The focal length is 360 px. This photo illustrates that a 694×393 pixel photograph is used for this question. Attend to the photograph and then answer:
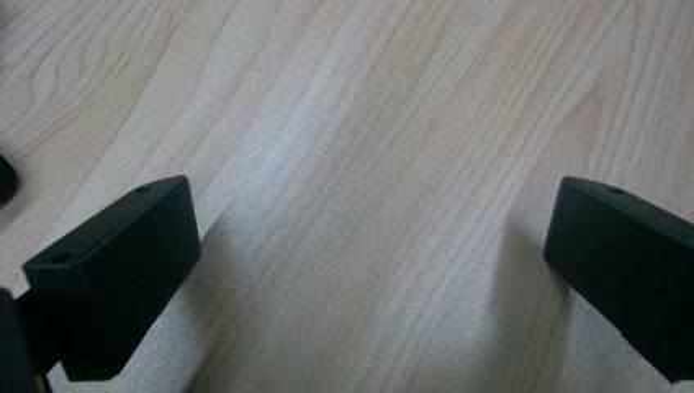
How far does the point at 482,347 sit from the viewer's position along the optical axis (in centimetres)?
8.6

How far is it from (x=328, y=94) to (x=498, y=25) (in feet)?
0.225

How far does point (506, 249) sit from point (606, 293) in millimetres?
28

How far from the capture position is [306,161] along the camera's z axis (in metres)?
0.105

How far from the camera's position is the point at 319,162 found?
10.5 cm

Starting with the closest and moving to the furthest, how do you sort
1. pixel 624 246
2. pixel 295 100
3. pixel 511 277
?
pixel 624 246 → pixel 511 277 → pixel 295 100

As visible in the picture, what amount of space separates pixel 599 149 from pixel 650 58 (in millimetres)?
46

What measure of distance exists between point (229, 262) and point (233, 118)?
46 mm

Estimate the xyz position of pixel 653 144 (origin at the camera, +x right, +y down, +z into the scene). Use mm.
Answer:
(95, -16, 109)

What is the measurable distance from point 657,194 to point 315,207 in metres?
0.099

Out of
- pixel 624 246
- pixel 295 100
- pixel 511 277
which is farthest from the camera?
pixel 295 100

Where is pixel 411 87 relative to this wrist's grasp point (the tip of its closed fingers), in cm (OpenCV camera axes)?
(1.1, -3.8, 0.5)

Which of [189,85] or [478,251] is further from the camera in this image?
[189,85]

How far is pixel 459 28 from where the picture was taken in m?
0.127

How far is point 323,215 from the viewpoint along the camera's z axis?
0.099m

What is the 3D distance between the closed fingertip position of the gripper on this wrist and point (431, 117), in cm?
3.2

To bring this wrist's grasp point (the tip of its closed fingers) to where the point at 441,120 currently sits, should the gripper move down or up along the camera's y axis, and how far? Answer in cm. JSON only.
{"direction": "up", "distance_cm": 2.6}

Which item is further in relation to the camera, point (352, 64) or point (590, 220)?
point (352, 64)

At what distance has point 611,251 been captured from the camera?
68 millimetres

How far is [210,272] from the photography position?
0.304ft

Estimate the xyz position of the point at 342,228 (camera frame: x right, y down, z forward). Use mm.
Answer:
(-1, 9, 98)

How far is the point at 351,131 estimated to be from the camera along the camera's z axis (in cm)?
11.0

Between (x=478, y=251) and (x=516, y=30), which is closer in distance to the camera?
(x=478, y=251)

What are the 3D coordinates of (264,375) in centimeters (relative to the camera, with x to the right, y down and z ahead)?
(-2.0, 4.2, 8.4)

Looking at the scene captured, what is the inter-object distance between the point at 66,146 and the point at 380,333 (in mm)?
107

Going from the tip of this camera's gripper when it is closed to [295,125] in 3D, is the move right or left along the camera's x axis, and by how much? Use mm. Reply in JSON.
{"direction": "left", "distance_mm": 26}

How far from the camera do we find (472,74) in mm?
119
